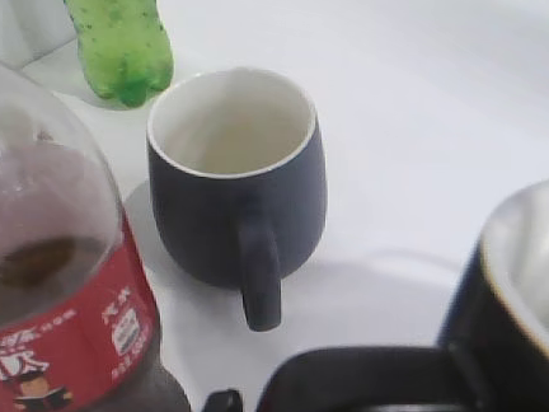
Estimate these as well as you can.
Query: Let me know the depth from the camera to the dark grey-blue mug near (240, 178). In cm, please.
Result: The dark grey-blue mug near (240, 178) sits about 25.7 cm away.
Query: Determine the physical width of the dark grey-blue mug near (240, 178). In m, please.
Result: That'd be about 0.083 m.
